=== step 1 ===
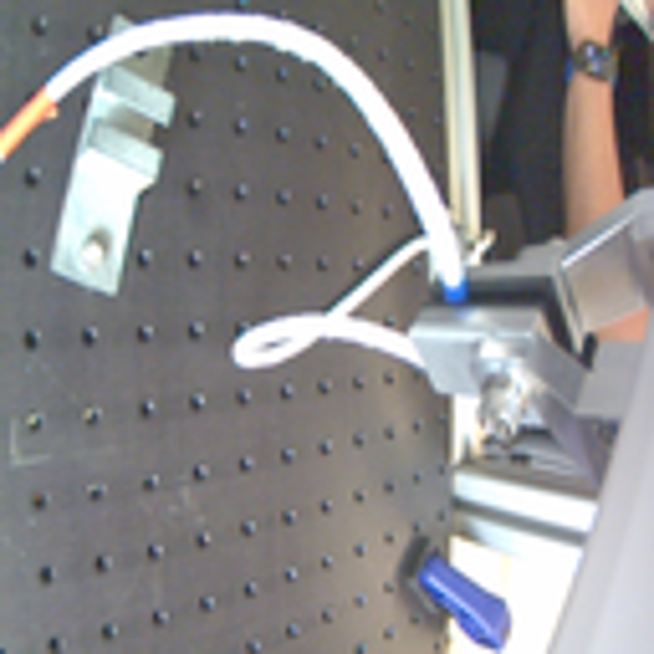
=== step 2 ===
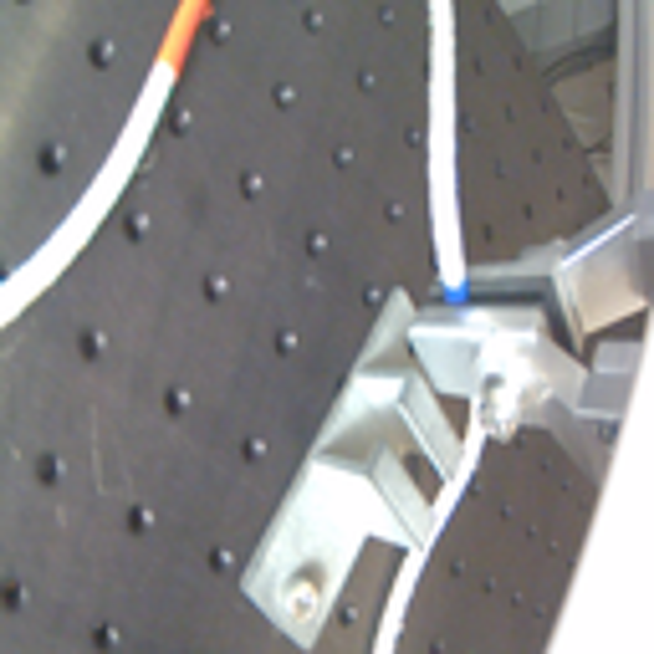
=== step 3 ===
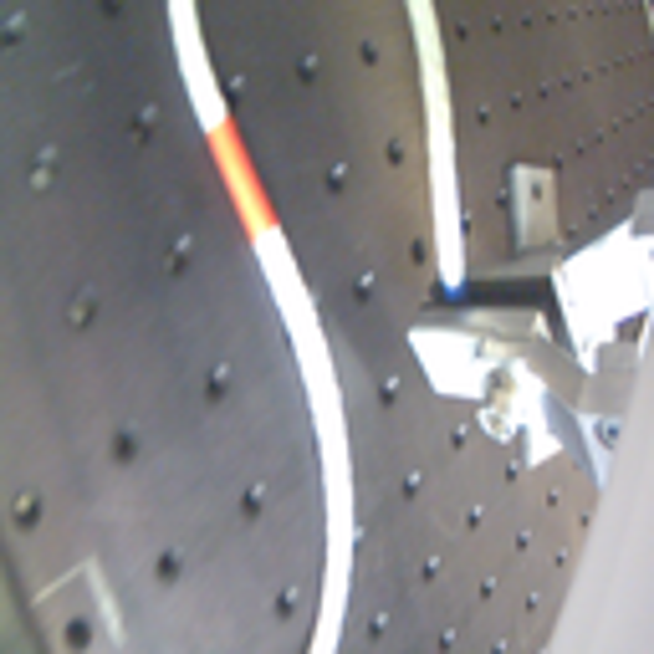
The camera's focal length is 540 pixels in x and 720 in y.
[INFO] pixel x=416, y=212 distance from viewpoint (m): 0.167
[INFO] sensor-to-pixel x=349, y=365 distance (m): 0.151
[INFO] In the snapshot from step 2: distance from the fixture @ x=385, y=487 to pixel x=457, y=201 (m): 0.099
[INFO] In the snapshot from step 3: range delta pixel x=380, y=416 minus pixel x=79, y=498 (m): 0.050
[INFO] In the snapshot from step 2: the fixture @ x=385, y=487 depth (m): 0.139
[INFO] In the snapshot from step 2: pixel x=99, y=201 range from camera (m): 0.120
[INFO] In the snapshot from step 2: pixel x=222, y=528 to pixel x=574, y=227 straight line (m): 0.214
